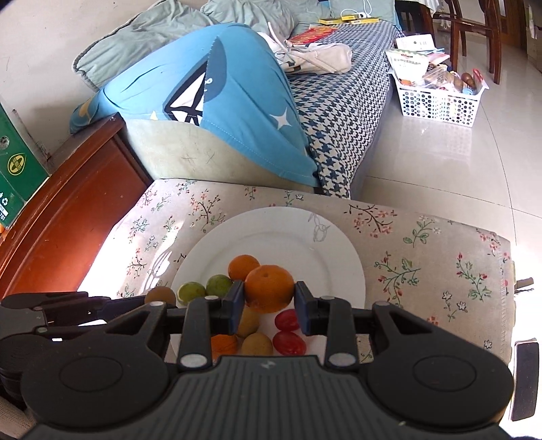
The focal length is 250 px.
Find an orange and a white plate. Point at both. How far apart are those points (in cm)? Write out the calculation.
Orange: pixel (270, 284), depth ≈ 13.2 cm
White plate: pixel (294, 239), depth ≈ 26.2 cm
Difference across the image ≈ 3.2 cm
Depth difference = 26.2 − 13.2 = 13.0 cm
Straight-line distance = √(difference across the image² + depth difference²) = √(3.2² + 13.0²) = 13.4 cm
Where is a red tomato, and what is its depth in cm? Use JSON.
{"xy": [287, 343], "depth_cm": 18.6}
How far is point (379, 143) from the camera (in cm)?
86.8
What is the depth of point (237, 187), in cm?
34.8
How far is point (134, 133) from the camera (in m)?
0.380
